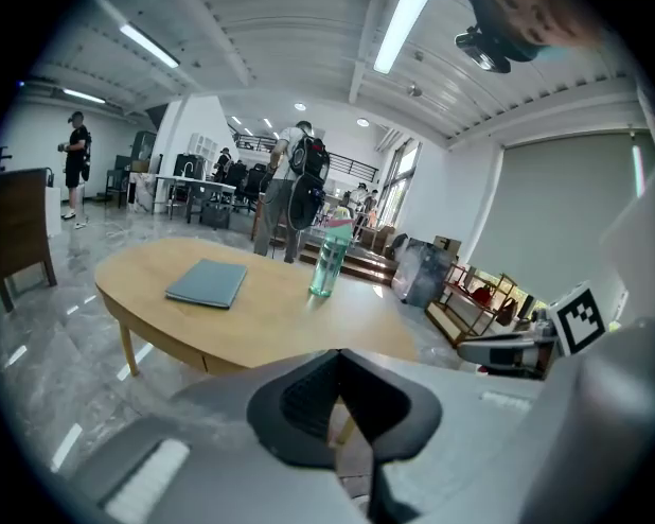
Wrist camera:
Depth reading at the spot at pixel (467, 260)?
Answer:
5.1 ft
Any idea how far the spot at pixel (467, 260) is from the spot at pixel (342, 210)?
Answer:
6.7 ft
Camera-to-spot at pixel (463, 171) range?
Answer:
5.7 ft
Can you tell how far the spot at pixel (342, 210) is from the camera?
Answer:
1.4 ft
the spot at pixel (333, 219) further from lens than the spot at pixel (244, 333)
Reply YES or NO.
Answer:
YES
